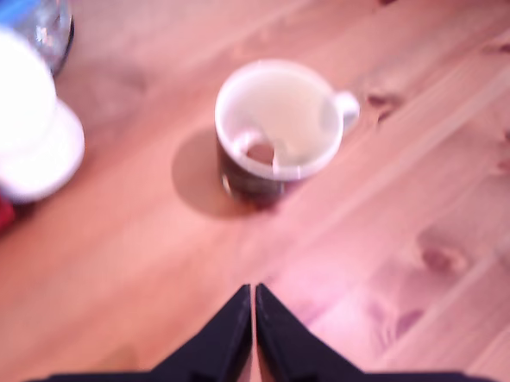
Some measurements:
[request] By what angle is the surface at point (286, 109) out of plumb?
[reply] 1 degree
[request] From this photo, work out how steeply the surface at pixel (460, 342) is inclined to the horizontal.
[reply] 0 degrees
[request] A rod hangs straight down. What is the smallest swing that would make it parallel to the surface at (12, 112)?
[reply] 19 degrees
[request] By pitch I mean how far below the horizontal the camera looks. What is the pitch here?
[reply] 66 degrees
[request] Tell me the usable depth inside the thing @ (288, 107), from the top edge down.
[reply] 0.073 m
